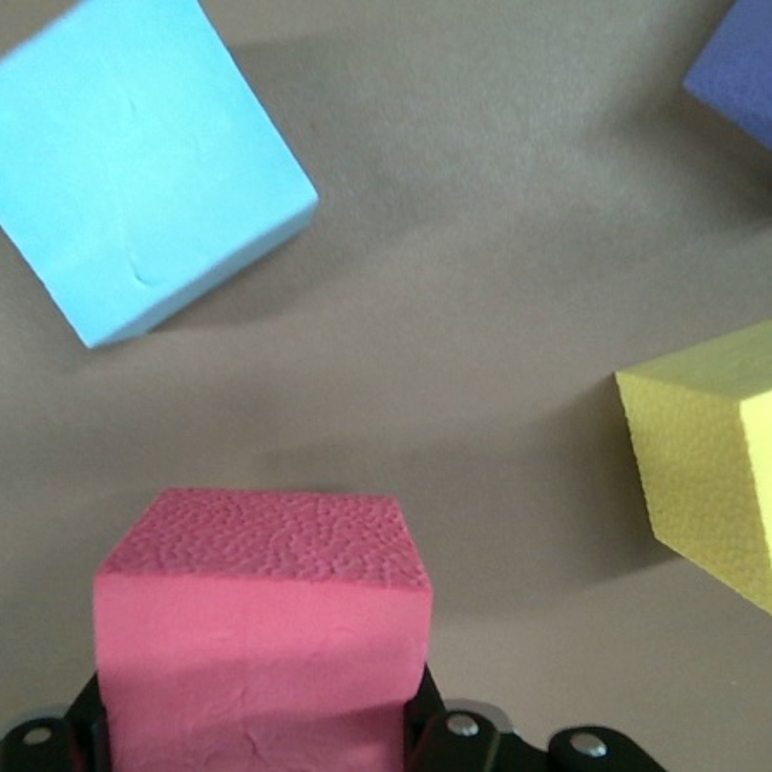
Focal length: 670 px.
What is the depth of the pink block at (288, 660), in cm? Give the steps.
Actual size ≈ 5.8 cm
Edge pixels: (97, 660), (424, 660)
Size in pixels = 424 − 97 = 327 px
Distance = focal length × actual size / size in pixels = 670 × 5.8 / 327 = 11.9 cm
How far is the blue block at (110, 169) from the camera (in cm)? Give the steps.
Actual size ≈ 5.9 cm
Edge pixels: (10, 236), (243, 81)
Size in pixels = √((243 − 10)² + (236 − 81)²) = 280 px
Distance = focal length × actual size / size in pixels = 670 × 5.9 / 280 = 14.1 cm
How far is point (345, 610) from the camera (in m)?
0.115
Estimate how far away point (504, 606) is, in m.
0.225
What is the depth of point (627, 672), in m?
0.232
